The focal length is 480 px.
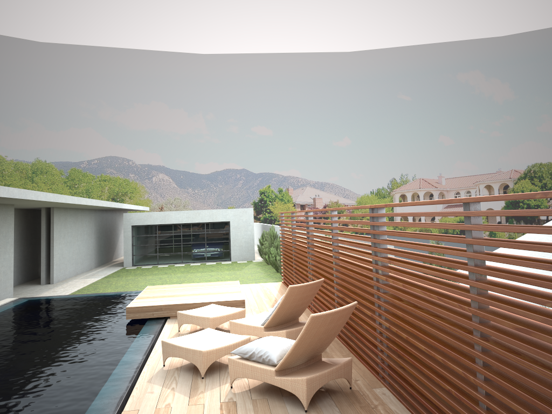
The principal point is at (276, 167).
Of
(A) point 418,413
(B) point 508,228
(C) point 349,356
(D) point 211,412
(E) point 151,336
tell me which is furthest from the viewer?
(E) point 151,336

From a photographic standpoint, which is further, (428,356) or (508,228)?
(428,356)

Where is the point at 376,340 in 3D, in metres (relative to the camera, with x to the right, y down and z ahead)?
(1.02, 1.76, 4.85)

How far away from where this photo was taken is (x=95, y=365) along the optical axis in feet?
18.6

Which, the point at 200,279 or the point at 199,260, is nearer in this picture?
the point at 200,279

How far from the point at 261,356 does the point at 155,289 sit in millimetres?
5891

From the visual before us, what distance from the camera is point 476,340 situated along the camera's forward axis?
2.90 metres

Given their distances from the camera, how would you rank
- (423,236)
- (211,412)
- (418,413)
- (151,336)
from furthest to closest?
(151,336), (211,412), (418,413), (423,236)

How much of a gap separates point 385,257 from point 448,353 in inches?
56.5

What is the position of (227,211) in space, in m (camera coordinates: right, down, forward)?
(-2.61, 2.39, 25.52)

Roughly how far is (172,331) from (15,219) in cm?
1446

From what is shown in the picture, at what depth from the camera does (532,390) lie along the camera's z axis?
2.49 m

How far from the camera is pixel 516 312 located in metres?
2.50

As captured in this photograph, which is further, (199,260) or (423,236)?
(199,260)

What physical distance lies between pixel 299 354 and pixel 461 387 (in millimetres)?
1599

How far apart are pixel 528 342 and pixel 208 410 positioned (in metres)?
2.83

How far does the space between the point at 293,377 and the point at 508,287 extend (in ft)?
7.43

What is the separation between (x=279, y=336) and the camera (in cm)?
579

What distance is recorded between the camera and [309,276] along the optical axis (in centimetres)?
824

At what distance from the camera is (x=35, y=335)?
7311 mm

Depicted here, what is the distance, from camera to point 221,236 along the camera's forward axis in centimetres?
2549

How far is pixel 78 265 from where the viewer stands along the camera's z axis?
2180cm

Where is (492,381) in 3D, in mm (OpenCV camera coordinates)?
(1309, 1297, 2881)
